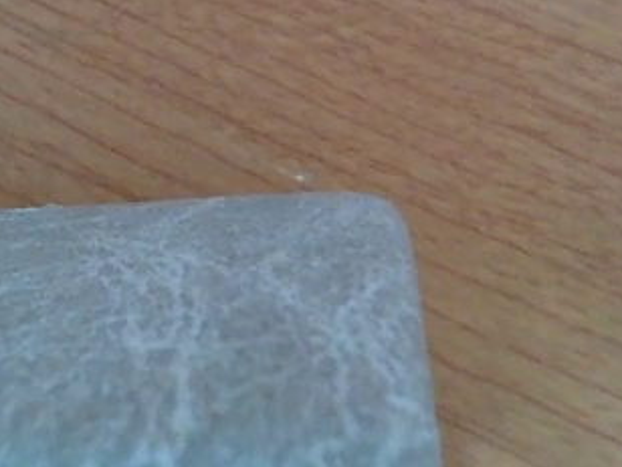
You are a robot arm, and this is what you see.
(1) The spot at pixel (225,425) closer than 4 inches to the lens? Reply YES or NO.
Solution: YES
(2) So how far away from us is the spot at pixel (550,217) in this picture? (in inches)
Solution: 4.4 inches
(3) What's the camera's distance to the spot at pixel (400,134)? (in inches)
Solution: 4.4 inches
(4) Find the distance between the spot at pixel (550,217) and the spot at pixel (225,425). (in inches)
Solution: 2.7 inches
(5) How much distance separates the camera from the spot at pixel (429,73)? (in inches)
Solution: 4.3 inches
(6) Please report the distance between the lens and the spot at pixel (269,45). (in inches)
Solution: 4.4 inches
(7) Say whether the spot at pixel (554,411) is located less than 3 inches from the camera that shot this. Reply YES or NO.
Solution: NO
(8) Could you check if the spot at pixel (245,25) is closer to the camera than 2 inches? Reply YES or NO.
Solution: NO
